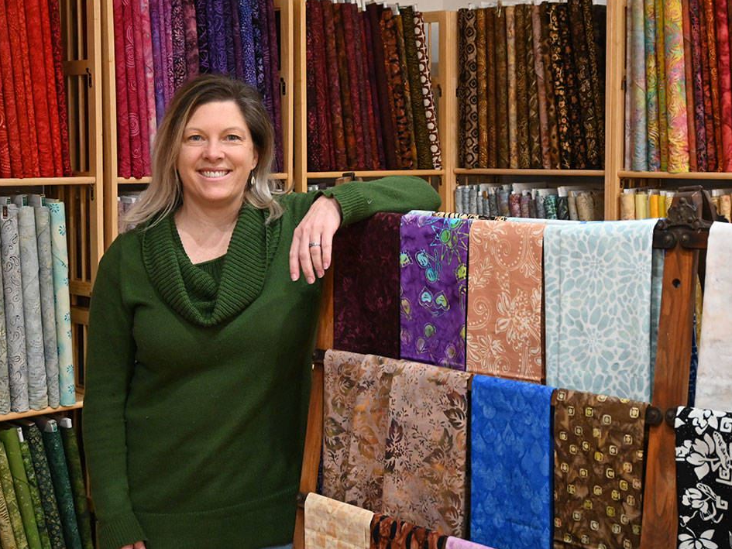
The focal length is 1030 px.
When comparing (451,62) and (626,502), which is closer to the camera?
(626,502)

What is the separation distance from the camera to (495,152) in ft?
11.9

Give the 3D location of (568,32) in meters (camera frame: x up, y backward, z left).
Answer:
(0.79, -3.34, -0.66)

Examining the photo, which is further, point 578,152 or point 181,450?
point 578,152

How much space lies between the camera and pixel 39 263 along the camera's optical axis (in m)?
2.78

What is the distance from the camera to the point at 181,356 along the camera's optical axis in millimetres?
1724

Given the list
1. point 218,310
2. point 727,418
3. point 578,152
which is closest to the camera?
point 727,418

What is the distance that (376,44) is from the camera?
352cm

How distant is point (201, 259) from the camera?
1.79m

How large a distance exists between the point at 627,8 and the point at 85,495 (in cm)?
217

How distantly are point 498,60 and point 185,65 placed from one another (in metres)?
1.12

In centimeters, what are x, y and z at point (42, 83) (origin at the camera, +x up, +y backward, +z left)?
(51, -277, 86)

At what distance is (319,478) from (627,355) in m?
0.60

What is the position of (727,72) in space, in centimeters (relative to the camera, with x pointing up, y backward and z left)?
(58, -297, -105)

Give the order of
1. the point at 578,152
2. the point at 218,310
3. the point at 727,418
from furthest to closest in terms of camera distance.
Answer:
the point at 578,152 > the point at 218,310 > the point at 727,418

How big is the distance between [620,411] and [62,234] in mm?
1912

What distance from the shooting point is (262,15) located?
3212 millimetres

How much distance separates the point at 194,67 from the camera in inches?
121

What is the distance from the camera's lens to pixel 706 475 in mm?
1217

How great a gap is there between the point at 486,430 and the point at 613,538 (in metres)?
0.23

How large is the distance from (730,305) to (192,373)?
3.00ft

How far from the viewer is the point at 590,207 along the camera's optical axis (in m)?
3.38
